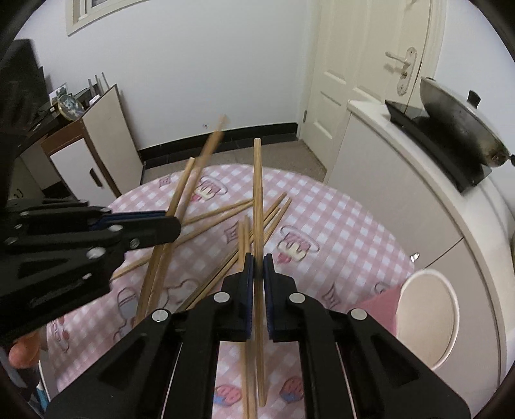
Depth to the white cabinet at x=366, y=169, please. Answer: 40.8 centimetres
